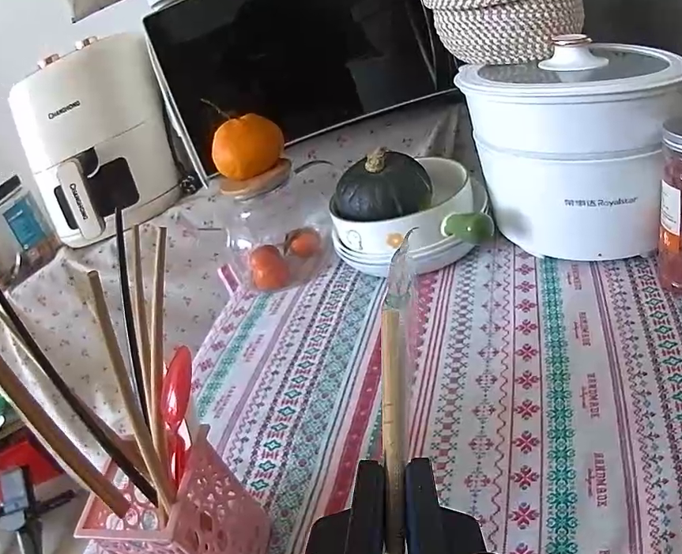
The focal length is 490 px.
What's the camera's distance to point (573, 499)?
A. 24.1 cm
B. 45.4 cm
A. 24.1 cm
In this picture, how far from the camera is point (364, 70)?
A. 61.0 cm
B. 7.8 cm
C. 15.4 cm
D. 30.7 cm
A. 61.0 cm
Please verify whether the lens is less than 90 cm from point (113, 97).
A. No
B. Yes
B. Yes
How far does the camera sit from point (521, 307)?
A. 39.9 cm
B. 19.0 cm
A. 39.9 cm
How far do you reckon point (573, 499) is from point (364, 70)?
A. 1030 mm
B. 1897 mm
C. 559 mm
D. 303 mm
C. 559 mm
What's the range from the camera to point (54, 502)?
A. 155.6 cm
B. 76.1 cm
B. 76.1 cm
